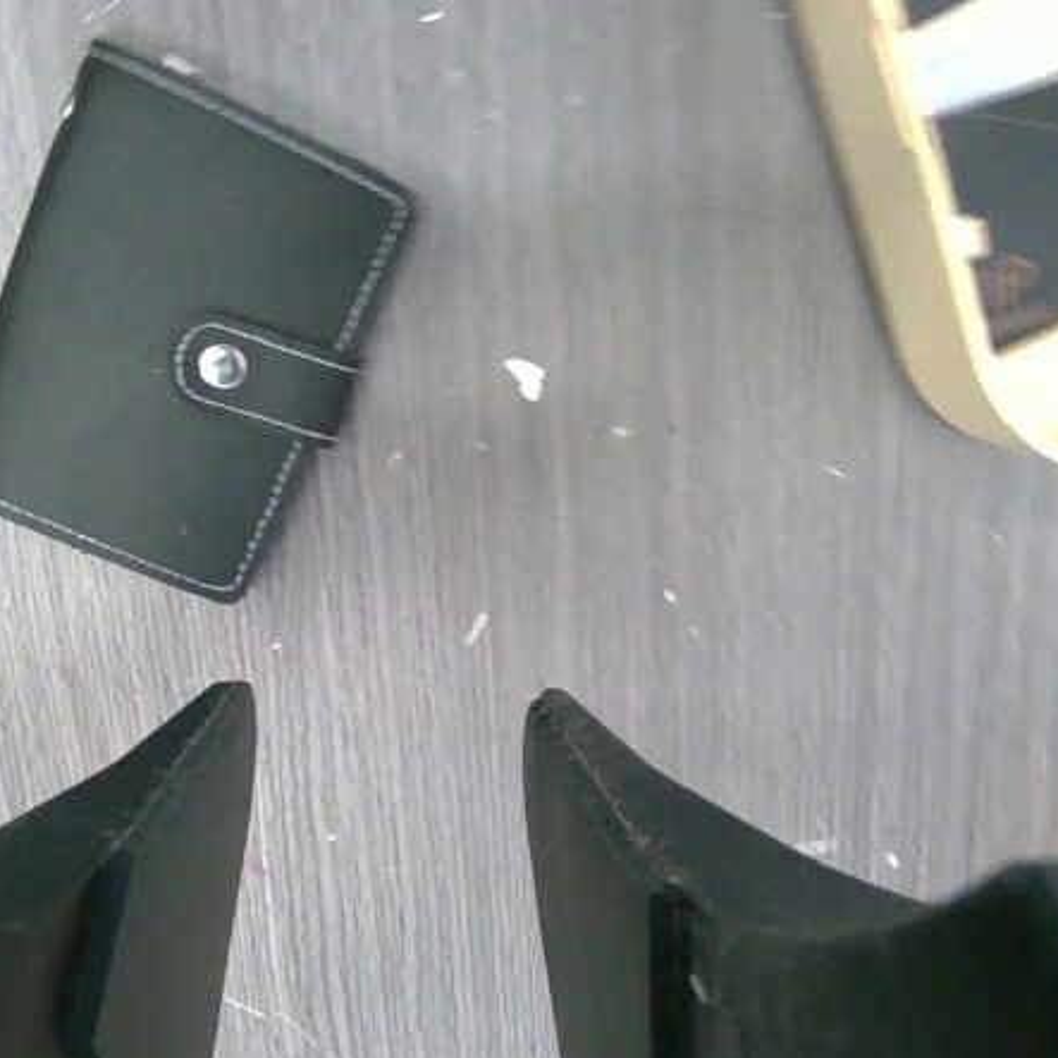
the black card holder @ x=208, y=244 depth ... 22.5 centimeters
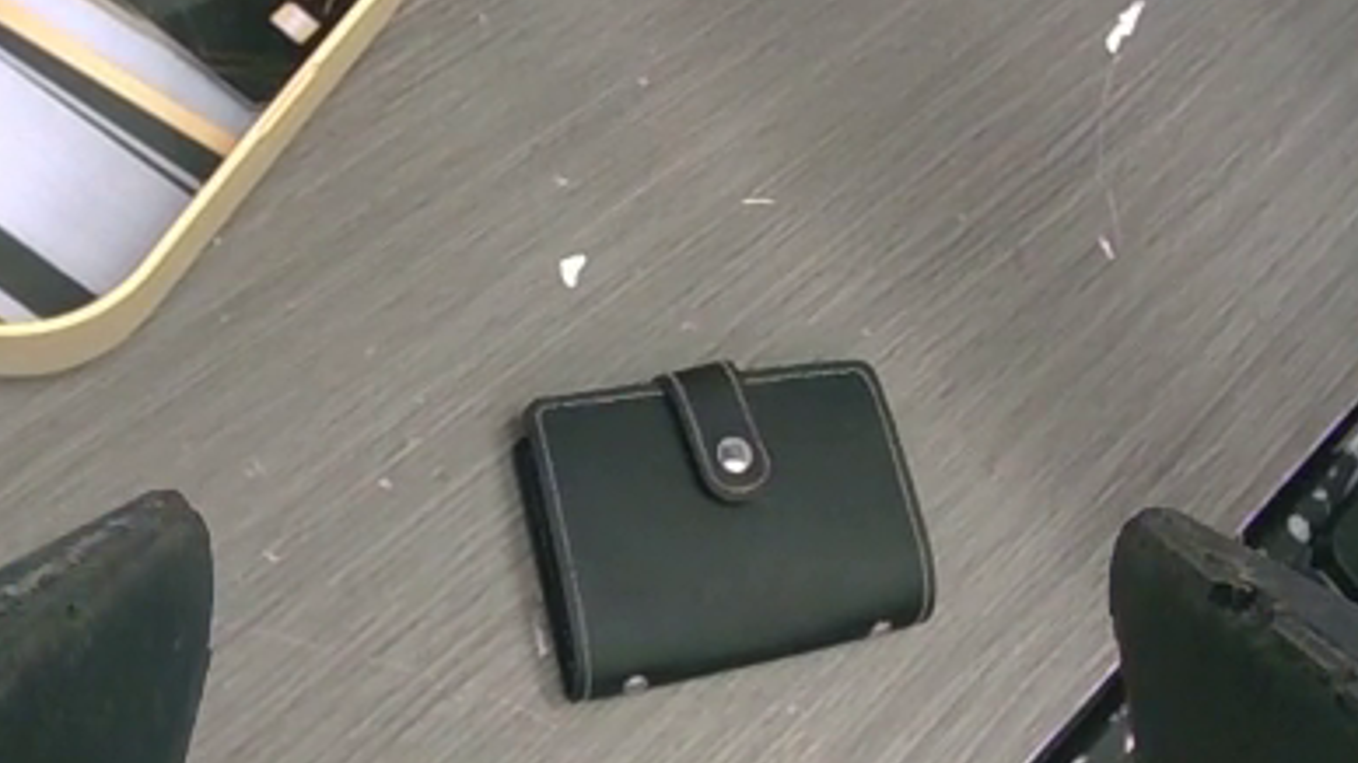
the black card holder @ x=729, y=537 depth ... 40.2 centimeters
